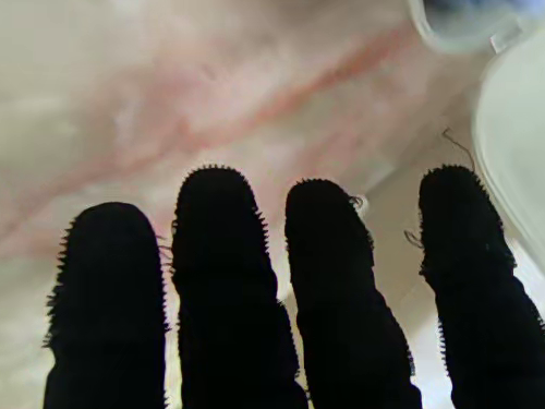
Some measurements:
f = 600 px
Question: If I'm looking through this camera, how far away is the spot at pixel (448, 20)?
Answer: Close to 18.9 centimeters.

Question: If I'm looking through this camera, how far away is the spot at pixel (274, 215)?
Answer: Close to 38.1 centimeters.

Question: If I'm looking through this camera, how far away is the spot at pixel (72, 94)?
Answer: Close to 22.6 centimeters.

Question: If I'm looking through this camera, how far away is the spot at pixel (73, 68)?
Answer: Close to 21.8 centimeters.

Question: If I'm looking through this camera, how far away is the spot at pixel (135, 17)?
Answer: Close to 21.7 centimeters.

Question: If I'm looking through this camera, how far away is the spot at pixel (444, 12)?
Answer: Close to 18.8 centimeters.

